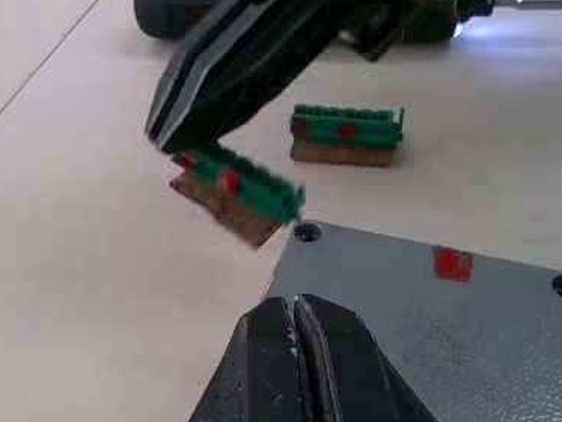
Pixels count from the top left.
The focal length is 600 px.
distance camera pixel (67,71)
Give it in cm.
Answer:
Approximately 31.2 cm.
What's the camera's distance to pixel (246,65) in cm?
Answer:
About 17.4 cm.
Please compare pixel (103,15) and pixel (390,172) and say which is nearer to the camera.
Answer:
Pixel (390,172) sits closer.
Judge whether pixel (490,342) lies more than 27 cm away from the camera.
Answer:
No
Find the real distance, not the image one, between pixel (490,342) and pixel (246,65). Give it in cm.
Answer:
10.0 cm
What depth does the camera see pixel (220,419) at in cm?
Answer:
Estimated at 6.4 cm.
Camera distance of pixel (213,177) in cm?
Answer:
Pixel (213,177) sits about 18.3 cm away.
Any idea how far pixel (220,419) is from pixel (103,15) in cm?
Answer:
Close to 33.1 cm.
